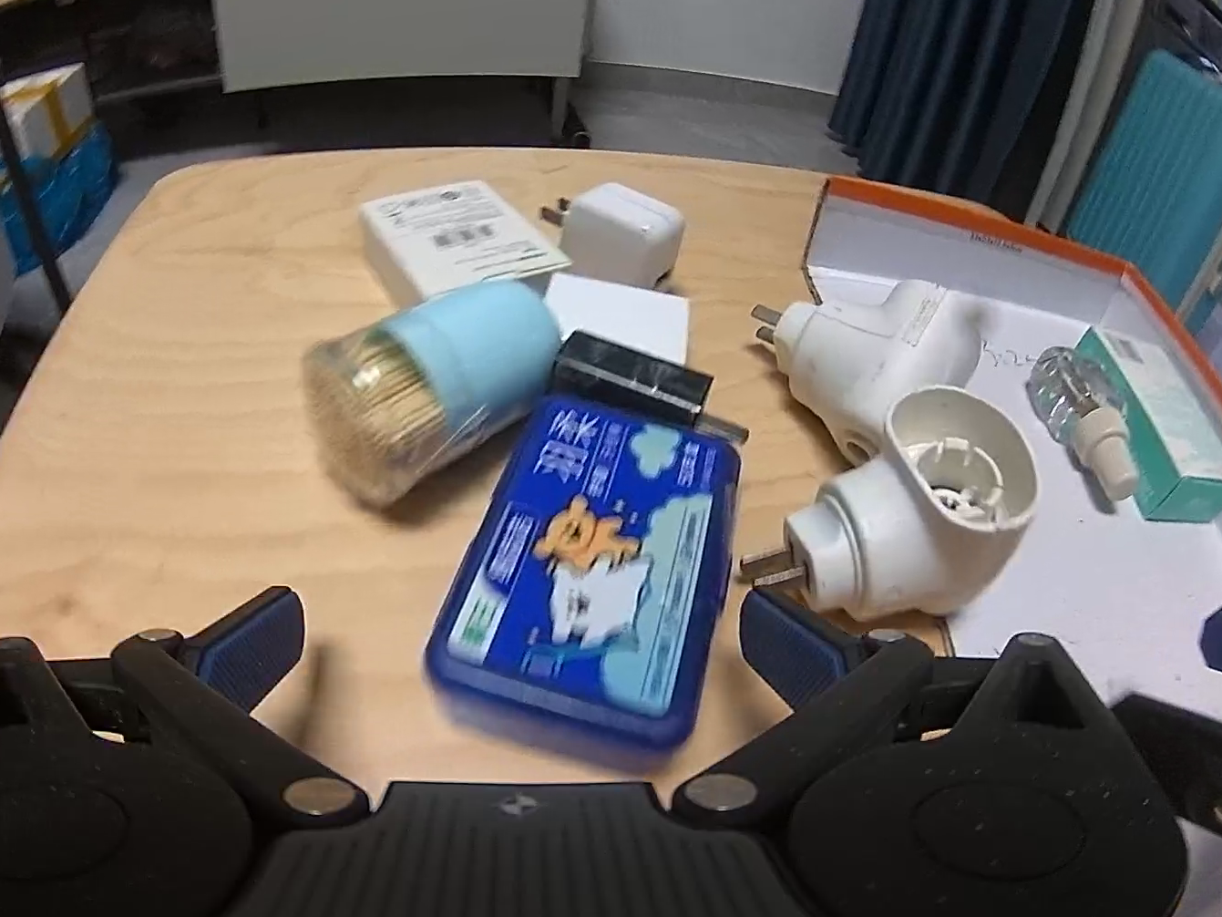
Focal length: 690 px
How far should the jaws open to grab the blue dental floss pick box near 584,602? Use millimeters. About 58 millimeters.
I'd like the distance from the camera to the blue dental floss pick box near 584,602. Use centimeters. The blue dental floss pick box near 584,602 sits about 14.2 centimeters away.
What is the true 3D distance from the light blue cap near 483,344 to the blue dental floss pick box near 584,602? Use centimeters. Looks like 8.5 centimeters.
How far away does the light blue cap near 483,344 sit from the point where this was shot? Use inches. 7.7 inches or so.
